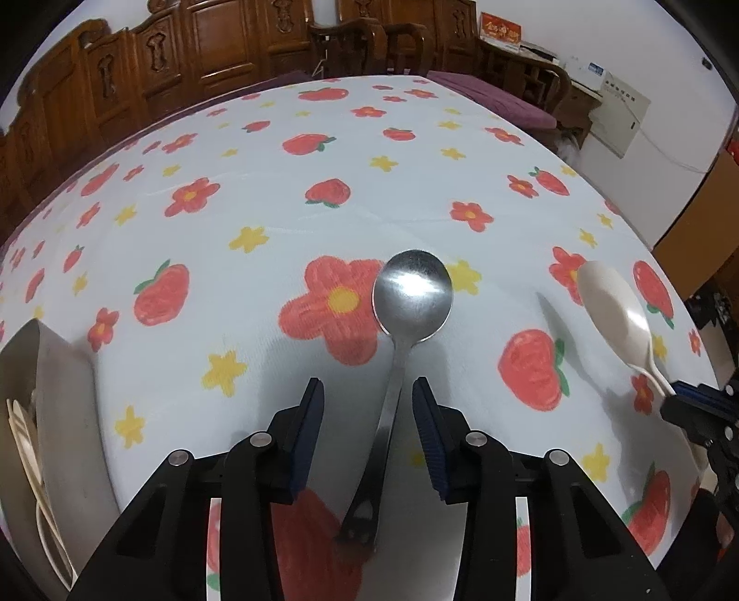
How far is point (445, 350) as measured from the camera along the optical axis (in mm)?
145

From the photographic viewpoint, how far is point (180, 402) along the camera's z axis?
12.2cm

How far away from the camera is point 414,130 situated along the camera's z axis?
0.276 meters

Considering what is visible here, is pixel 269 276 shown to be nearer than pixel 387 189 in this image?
Yes

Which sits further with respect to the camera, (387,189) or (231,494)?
(387,189)

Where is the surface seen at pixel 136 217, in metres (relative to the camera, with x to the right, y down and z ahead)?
(-0.224, -0.093, 0.193)

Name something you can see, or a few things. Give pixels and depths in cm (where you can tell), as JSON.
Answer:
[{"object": "metal spoon", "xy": [412, 296], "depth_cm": 14.0}, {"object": "metal tray", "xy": [56, 393]}]

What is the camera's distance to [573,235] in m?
0.205

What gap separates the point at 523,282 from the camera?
172 millimetres

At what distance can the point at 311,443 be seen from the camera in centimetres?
9.3

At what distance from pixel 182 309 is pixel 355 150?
0.207 m

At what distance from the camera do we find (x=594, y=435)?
4.73 inches

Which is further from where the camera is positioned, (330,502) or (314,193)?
(314,193)

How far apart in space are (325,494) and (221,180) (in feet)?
0.850

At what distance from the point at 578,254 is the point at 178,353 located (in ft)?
0.997

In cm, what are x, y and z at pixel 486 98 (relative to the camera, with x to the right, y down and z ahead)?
(36.9, -68.1, 64.5)

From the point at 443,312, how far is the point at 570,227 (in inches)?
7.25

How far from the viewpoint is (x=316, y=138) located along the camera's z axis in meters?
0.254
